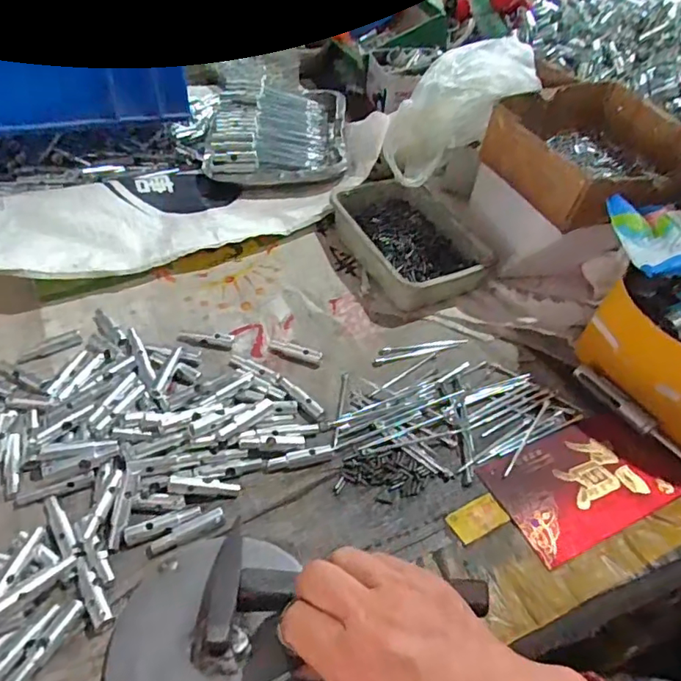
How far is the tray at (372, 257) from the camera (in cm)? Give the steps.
Edges: (338, 185), (453, 298)
Actual size ≈ 17.7 cm
Size in pixels = √((453 − 338)² + (298 − 185)²) = 161 px
Focal length ≈ 530 px
Depth = focal length × actual size ÷ size in pixels = 530 × 17.7 ÷ 161 = 58.3 cm
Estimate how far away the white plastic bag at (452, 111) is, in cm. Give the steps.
Edges: (389, 167), (528, 44)
Actual size ≈ 20.3 cm
Size in pixels = √((528 − 389)² + (167 − 44)²) = 186 px
Depth = focal length × actual size ÷ size in pixels = 530 × 20.3 ÷ 186 = 57.8 cm
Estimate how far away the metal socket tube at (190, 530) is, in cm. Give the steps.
Edges: (146, 553), (224, 514)
Actual size ≈ 5.9 cm
Size in pixels = √((224 − 146)² + (553 − 514)²) = 87 px
Depth = focal length × actual size ÷ size in pixels = 530 × 5.9 ÷ 87 = 35.9 cm
